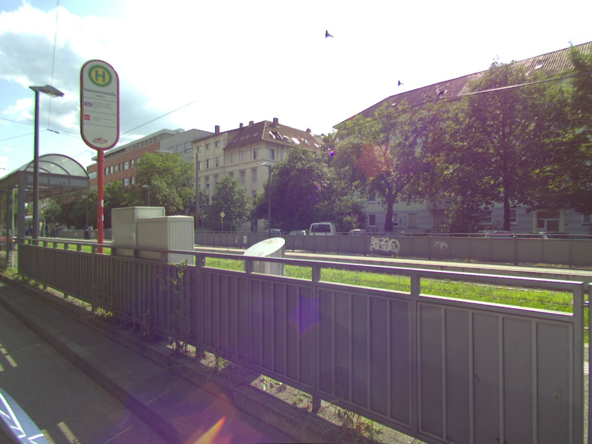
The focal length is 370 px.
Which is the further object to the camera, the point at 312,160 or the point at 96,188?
the point at 312,160

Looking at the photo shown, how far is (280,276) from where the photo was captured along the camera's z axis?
10771 millimetres

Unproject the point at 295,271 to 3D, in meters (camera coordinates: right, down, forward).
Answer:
(-0.02, 1.62, 12.41)

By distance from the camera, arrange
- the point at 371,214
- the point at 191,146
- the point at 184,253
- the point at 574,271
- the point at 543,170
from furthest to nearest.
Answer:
the point at 191,146 > the point at 371,214 > the point at 543,170 > the point at 574,271 > the point at 184,253

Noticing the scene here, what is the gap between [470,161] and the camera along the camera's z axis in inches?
889

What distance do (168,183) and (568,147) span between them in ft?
149

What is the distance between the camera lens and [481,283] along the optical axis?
959 centimetres

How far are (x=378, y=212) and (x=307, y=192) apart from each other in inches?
564

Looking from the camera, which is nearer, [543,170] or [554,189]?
[543,170]

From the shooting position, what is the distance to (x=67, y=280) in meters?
6.20

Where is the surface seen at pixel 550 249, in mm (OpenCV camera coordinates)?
(7657, 804, 11056)

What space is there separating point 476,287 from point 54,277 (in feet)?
29.6

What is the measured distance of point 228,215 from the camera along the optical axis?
35.6 meters

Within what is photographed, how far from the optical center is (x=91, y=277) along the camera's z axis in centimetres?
533

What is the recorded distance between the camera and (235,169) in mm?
64009

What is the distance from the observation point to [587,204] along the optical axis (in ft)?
60.3

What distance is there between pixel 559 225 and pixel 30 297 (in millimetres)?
37607

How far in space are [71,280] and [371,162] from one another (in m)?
24.4

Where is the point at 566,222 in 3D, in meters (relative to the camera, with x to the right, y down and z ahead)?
(23.26, 0.09, 31.57)

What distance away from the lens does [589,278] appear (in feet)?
27.8

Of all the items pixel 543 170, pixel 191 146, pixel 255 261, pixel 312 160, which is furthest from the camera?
pixel 191 146

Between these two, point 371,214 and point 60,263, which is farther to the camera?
point 371,214

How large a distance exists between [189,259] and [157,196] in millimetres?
45480
